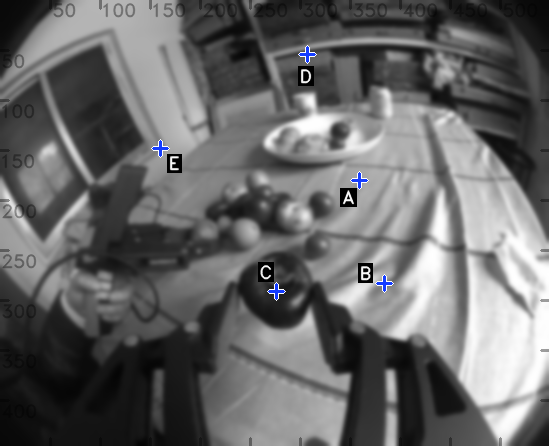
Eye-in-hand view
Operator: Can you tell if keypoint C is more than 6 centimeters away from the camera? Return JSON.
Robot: {"value": true}
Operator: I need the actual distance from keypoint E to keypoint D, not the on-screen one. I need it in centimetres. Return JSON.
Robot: {"value_cm": 124.9}
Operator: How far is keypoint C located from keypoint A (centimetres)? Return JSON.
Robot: {"value_cm": 25.3}
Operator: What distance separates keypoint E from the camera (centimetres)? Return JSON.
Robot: {"value_cm": 131.9}
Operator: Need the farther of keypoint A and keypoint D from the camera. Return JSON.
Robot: {"value": "keypoint D"}
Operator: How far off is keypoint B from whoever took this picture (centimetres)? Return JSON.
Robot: {"value_cm": 17.2}
